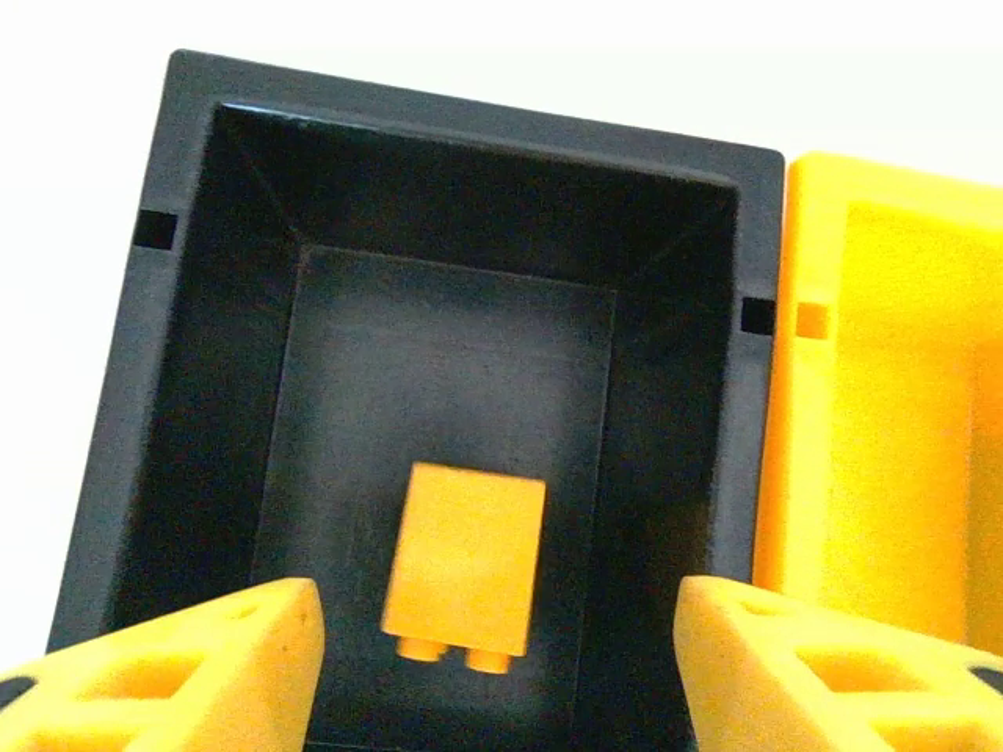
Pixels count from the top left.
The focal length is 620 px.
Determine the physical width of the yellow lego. 35 mm
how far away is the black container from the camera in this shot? 120 mm
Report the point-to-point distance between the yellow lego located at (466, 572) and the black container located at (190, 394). 75 mm
